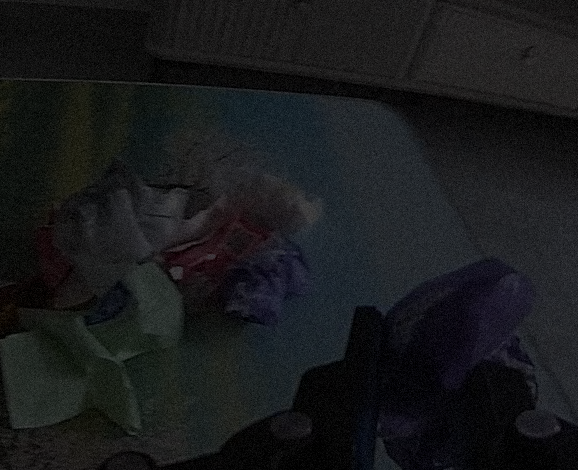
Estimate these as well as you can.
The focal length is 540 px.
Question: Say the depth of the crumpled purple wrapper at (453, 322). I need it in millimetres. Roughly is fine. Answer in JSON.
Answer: {"value_mm": 96}

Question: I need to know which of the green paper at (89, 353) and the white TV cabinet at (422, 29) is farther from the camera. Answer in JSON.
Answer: {"value": "white TV cabinet"}

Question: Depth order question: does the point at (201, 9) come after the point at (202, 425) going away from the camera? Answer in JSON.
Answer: {"value": true}

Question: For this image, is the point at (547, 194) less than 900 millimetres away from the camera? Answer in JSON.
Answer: {"value": false}

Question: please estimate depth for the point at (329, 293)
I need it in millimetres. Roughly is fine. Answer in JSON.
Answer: {"value_mm": 331}

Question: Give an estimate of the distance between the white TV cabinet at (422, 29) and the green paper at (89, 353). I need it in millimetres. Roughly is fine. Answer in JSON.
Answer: {"value_mm": 1169}

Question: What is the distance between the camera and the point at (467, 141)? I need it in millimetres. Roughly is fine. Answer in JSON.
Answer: {"value_mm": 1427}

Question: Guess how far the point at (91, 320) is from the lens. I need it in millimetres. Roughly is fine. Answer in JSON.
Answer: {"value_mm": 245}

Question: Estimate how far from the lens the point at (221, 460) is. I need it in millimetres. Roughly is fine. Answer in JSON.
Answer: {"value_mm": 73}

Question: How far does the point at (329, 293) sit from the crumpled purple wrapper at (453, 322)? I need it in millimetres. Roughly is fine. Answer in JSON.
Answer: {"value_mm": 236}

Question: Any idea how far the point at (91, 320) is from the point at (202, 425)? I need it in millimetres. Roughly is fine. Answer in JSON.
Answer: {"value_mm": 73}

